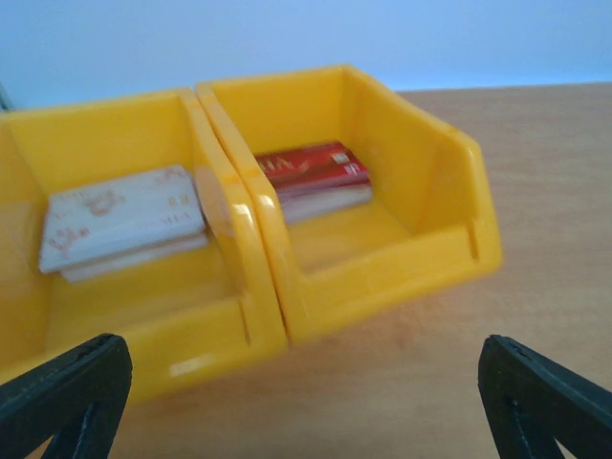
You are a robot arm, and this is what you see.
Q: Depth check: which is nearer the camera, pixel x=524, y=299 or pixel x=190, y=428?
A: Pixel x=190, y=428
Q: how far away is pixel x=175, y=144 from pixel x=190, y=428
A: About 17.7 centimeters
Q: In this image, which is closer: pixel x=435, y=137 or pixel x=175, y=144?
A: Pixel x=435, y=137
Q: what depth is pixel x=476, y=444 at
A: About 15.4 centimeters
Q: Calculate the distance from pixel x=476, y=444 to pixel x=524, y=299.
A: About 9.1 centimeters
